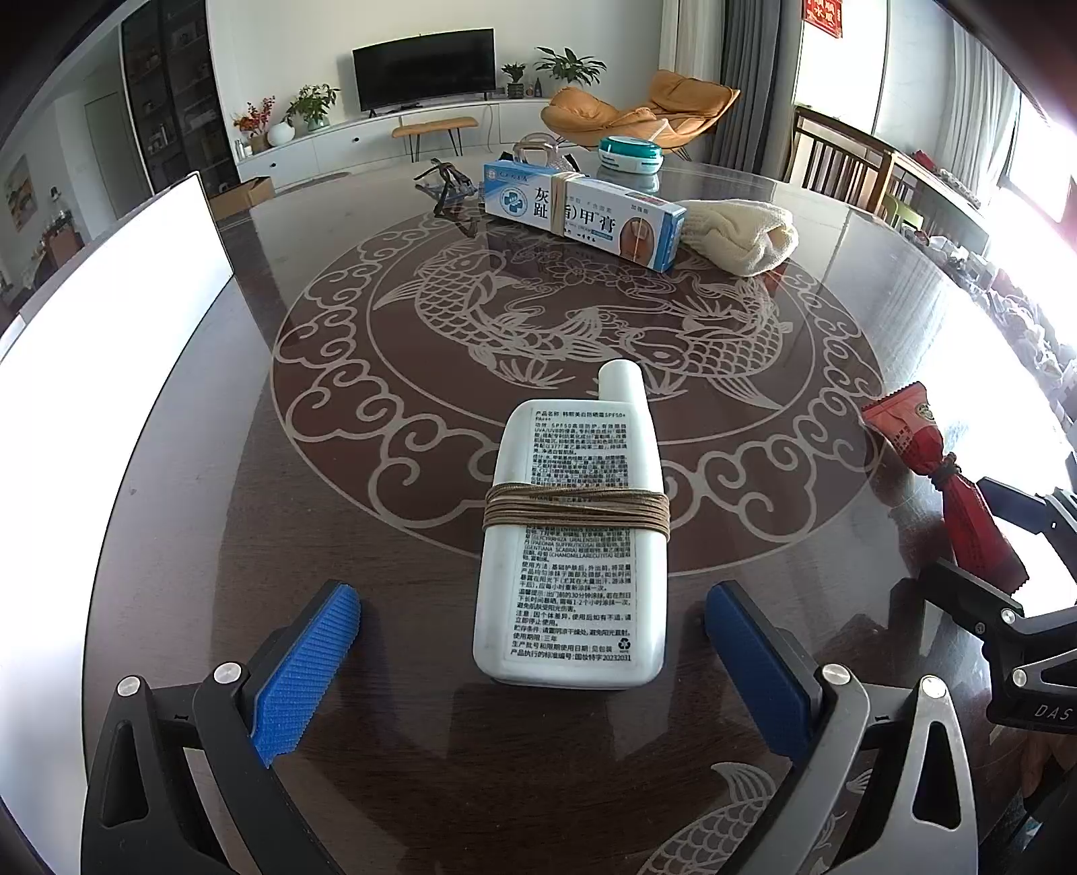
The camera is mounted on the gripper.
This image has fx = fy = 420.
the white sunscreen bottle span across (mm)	50
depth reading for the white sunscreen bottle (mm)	104
